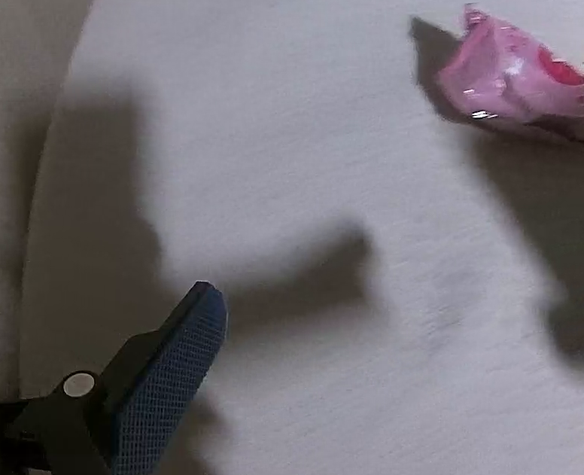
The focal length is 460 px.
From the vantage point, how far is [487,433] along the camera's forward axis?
17.5 centimetres

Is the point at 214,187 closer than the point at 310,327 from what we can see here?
No

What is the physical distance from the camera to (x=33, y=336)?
195mm

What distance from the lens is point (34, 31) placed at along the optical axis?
14.87 inches

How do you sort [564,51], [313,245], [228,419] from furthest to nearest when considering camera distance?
[564,51] > [313,245] > [228,419]

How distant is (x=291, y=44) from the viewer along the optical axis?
24.1 centimetres

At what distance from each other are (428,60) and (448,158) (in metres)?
0.063

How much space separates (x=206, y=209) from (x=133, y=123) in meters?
0.065

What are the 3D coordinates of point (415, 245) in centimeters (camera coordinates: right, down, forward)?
(5.5, 0.4, 20.4)

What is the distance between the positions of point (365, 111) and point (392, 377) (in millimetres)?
129

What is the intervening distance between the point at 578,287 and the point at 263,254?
150 millimetres

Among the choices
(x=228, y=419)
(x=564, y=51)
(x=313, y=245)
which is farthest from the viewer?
(x=564, y=51)

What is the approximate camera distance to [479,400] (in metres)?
0.180

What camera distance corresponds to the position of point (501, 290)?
0.195 m

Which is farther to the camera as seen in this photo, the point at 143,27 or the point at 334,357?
the point at 143,27

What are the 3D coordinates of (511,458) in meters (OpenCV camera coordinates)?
(0.087, 0.101, 0.171)

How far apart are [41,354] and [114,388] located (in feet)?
0.477

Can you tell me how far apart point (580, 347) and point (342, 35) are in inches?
8.19

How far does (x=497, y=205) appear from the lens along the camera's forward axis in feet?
0.681

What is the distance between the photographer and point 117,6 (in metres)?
0.255

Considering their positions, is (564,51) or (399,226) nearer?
(399,226)

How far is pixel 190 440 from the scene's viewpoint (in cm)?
18.0

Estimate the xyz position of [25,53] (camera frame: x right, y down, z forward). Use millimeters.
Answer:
(-274, -158, 376)
